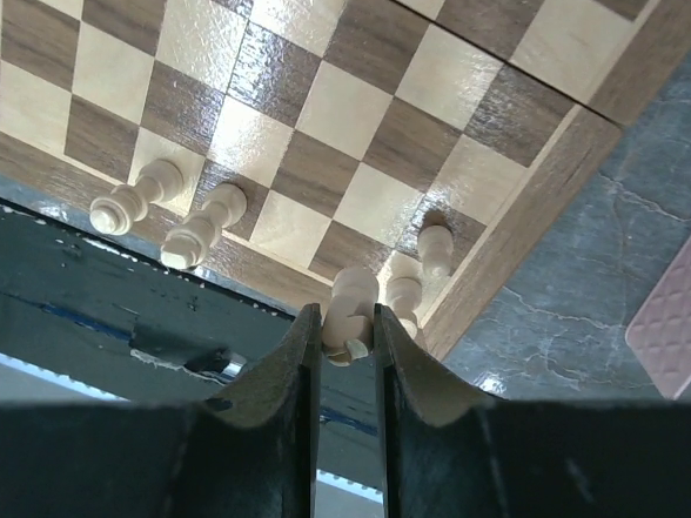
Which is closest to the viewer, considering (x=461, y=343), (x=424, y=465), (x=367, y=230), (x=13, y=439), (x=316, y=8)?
(x=13, y=439)

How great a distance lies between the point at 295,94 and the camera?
182 mm

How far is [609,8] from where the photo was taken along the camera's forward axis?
0.15m

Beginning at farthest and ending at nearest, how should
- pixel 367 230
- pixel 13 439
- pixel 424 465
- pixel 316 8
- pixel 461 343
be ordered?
pixel 461 343
pixel 367 230
pixel 316 8
pixel 424 465
pixel 13 439

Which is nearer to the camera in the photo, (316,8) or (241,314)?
(316,8)

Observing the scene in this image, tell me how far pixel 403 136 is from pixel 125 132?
120 millimetres

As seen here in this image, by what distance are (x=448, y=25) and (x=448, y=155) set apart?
0.157ft

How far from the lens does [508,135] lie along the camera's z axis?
0.585 ft

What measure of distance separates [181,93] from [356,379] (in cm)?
18.7

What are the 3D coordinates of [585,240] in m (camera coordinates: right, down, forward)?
(0.118, -0.009, 0.221)

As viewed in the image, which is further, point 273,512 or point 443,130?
point 443,130

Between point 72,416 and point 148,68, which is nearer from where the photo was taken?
point 72,416

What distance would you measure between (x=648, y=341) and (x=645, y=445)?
0.761 ft

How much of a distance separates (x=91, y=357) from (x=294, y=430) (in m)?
0.26

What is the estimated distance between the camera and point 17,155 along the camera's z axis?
8.40 inches

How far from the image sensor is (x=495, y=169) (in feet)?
0.61

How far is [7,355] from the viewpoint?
0.31 meters

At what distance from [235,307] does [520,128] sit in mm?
179

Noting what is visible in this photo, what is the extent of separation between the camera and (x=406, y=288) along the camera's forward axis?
0.694ft

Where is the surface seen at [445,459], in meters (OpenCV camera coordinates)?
(0.011, 0.023, 0.051)

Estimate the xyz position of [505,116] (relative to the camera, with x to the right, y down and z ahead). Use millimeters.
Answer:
(62, -55, 175)

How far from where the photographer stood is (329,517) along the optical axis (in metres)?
0.35

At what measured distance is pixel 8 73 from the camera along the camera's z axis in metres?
0.19
